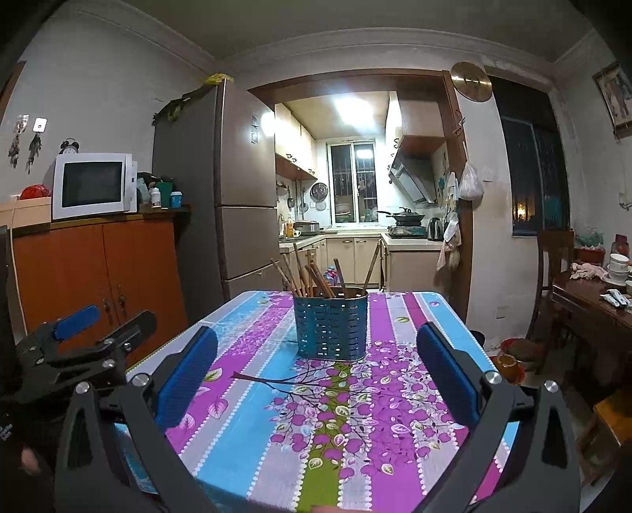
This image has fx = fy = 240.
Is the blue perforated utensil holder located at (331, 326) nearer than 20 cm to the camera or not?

No.

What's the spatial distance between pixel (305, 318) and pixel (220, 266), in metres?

Around 0.766 m.

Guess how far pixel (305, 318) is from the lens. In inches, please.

Roughly 18.5 in.

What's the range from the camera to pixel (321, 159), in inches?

It's about 144.4 in away.

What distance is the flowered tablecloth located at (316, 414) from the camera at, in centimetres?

Its depth is about 32.0 cm.

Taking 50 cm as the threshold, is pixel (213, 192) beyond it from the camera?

Yes.

